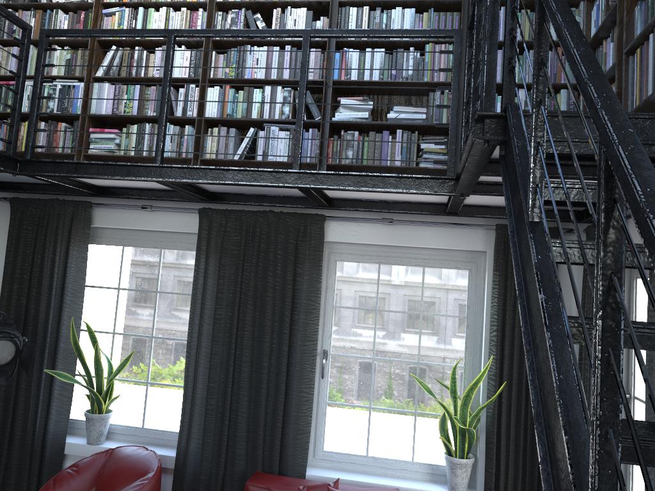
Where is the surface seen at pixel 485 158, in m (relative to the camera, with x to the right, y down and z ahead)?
(0.60, -0.24, 2.15)

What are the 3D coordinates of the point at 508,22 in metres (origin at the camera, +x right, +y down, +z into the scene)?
(0.62, -0.69, 1.94)

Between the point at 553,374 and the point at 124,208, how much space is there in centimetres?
388

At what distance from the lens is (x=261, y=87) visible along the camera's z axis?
4134 millimetres

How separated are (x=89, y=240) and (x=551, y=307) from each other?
12.8 feet

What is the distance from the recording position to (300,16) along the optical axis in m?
4.00

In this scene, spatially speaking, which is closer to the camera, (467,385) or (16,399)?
(467,385)

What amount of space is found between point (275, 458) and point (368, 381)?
817 mm

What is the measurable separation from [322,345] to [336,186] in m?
1.46

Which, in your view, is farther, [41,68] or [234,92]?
[234,92]

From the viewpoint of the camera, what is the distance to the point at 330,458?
13.1ft

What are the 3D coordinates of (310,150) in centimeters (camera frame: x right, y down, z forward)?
(-12, -49, 387)

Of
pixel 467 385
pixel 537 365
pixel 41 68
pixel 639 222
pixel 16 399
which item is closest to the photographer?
pixel 639 222

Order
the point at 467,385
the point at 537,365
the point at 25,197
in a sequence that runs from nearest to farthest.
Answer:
1. the point at 537,365
2. the point at 467,385
3. the point at 25,197

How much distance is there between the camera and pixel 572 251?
1338 millimetres

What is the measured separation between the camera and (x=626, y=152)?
730 millimetres

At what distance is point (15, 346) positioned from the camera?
357cm

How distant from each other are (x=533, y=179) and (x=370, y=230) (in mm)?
2679

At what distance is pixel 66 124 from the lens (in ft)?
13.9

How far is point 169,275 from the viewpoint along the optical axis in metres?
4.37

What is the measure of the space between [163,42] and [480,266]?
9.22ft

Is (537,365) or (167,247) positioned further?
(167,247)

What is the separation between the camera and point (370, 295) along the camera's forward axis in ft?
13.5
